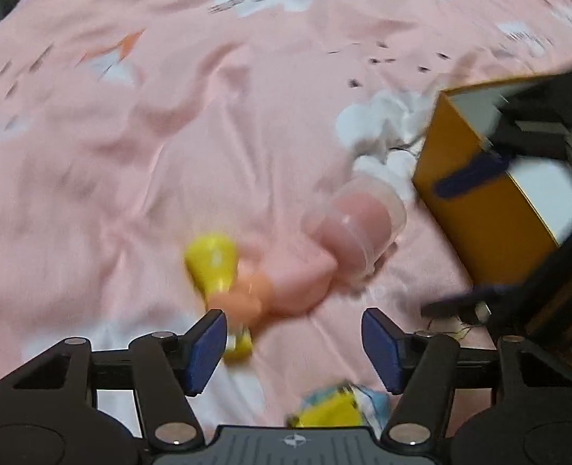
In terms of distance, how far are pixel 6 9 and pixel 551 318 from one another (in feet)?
7.627

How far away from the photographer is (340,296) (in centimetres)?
29.5

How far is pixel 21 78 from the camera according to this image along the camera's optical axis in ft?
1.164

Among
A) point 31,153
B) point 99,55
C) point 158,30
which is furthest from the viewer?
point 158,30

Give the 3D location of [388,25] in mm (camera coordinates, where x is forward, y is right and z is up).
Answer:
(515, 150, 305)

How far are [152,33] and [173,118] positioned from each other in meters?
0.207

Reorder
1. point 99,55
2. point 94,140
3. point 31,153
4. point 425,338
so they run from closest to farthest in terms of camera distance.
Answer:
1. point 425,338
2. point 31,153
3. point 94,140
4. point 99,55

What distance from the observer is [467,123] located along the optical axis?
27.4cm

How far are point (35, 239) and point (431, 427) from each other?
0.765ft

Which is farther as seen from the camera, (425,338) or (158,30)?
(158,30)

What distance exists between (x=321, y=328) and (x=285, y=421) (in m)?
0.073

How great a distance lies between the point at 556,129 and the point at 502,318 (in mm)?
95

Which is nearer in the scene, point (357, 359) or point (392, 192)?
point (357, 359)

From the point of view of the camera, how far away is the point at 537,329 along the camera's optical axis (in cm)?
12.9

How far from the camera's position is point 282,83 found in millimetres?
371

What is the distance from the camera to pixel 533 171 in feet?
1.293

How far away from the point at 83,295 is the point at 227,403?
0.366 feet

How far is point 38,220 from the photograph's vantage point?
21.7cm

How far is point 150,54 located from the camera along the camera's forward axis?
42.7 cm

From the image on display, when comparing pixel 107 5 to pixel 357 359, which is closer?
pixel 357 359

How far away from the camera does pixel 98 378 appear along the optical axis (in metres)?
0.086

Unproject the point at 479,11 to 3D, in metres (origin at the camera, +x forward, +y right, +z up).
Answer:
(0.647, 0.391, 0.446)

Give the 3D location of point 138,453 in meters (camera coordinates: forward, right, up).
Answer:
(0.056, -0.025, -0.037)
